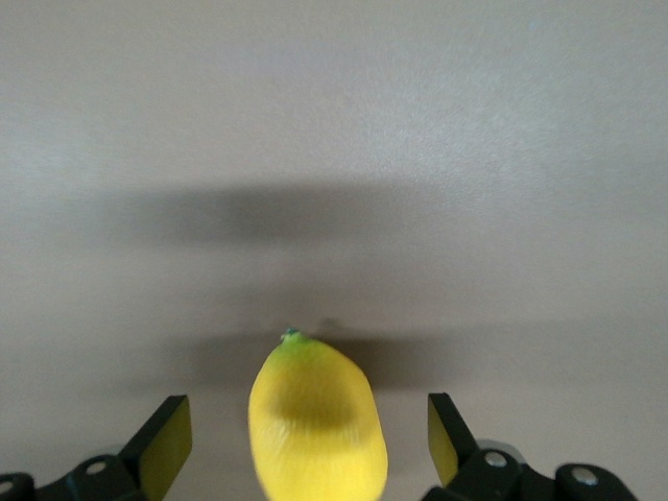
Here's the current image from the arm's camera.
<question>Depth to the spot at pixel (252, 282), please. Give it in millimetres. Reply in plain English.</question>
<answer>The spot at pixel (252, 282) is at a depth of 210 millimetres.</answer>
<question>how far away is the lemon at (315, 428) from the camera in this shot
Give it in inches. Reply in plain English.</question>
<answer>From the lens, the lemon at (315, 428) is about 6.3 inches away.</answer>
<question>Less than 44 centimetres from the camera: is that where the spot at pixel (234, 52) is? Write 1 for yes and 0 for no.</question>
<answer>1</answer>
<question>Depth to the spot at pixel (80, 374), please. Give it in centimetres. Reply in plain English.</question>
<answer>In this image, the depth of the spot at pixel (80, 374) is roughly 22.9 centimetres.</answer>
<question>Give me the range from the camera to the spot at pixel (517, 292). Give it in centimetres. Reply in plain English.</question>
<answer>Relative to the camera, the spot at pixel (517, 292) sits at a depth of 20.1 centimetres.</answer>
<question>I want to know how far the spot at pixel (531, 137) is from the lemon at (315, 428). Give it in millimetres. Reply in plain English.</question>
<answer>A straight line from the spot at pixel (531, 137) to the lemon at (315, 428) would be 160 millimetres long.</answer>
